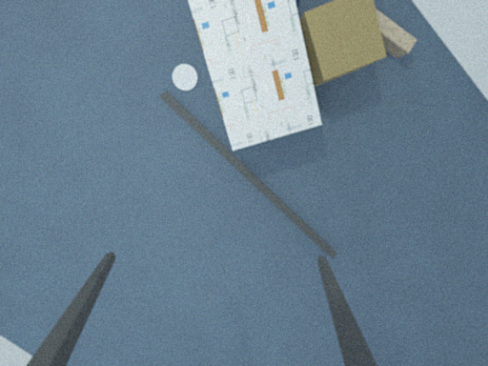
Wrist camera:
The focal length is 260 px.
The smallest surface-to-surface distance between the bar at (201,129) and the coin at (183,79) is 1.0 cm.
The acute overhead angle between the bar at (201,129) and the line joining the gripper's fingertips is 42 deg.
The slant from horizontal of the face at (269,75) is 0 deg.
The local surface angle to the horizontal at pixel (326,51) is 0 deg.
